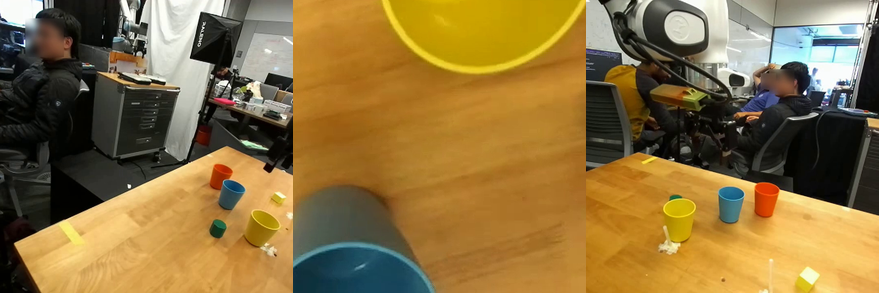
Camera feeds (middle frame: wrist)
The estimated depth of the point at [331, 63] from the camera is 34.6 centimeters.
Measured from the camera, the point at [385, 90] is 35.6 centimeters away.
The real-world distance between the point at [385, 90] and the point at [322, 41] is approximately 4.0 centimeters.
The estimated depth of the point at [582, 290] from the camera is 42.0 centimeters.
The point at [309, 239] and the point at [546, 277] differ in depth, and the closer of them is the point at [309, 239].
The point at [322, 41] sits 34.1 centimeters from the camera.
The z-distance from the camera to the point at [486, 12] is 31.9 centimeters.
Straight-line distance, the point at [486, 12] to the point at [331, 63]: 7.7 centimeters.
